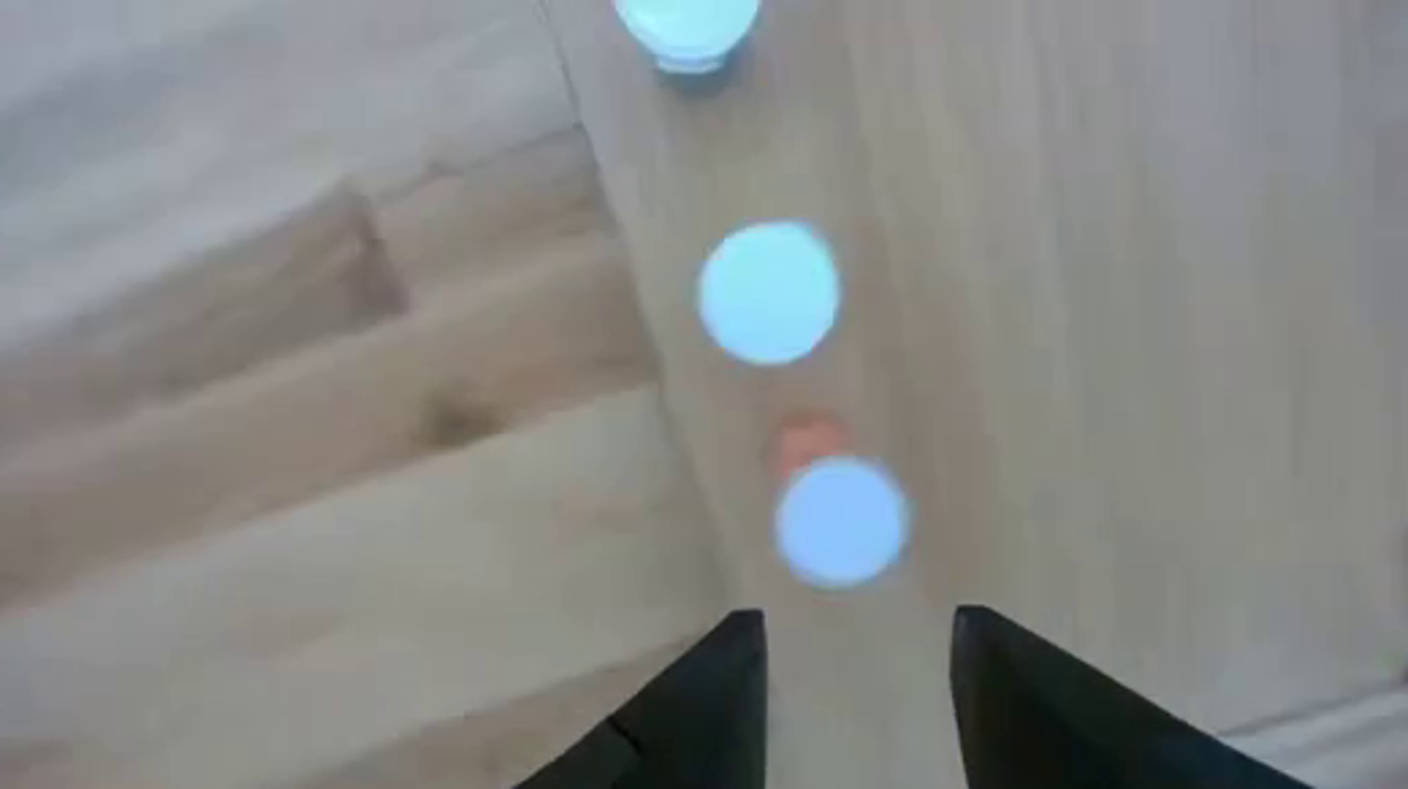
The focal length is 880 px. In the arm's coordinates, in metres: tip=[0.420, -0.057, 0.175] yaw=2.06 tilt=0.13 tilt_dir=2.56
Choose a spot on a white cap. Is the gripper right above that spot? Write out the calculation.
White cap: at (842, 524)
Where the gripper would land: (794, 504)
Gap right in the picture ≈ 0.009 m
Gap up in the picture ≈ -0.004 m
Picture right, in the arm's axes = (cos(yaw), sin(yaw)) = (cos(2.06), sin(2.06)) = (-0.470, 0.883)
Picture up, in the arm's axes = (-sin(yaw), cos(yaw)) = (-0.883, -0.470)
Move = gap right × picture right + gap up × picture up = 0.009 × (-0.470, 0.883) + (-0.004) × (-0.883, -0.470) = (-0.001, 0.010) m
New position = tip + move = (0.420, -0.057) + (-0.001, 0.010) = (0.419, -0.047) m
Distance to move = √((-0.001)² + 0.010²) = 0.010 m
Lined up (within 0.02 m)? 0.010 < 0.02, so yes
